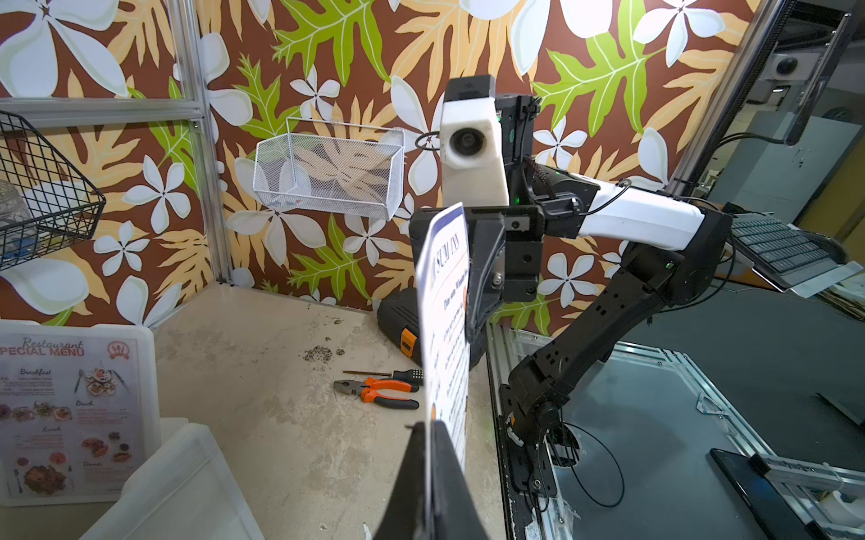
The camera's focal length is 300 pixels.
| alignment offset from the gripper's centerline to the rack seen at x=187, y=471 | left: 21.2 centimetres, down: 18.1 centimetres |
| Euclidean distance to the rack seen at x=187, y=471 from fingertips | 29.5 centimetres |
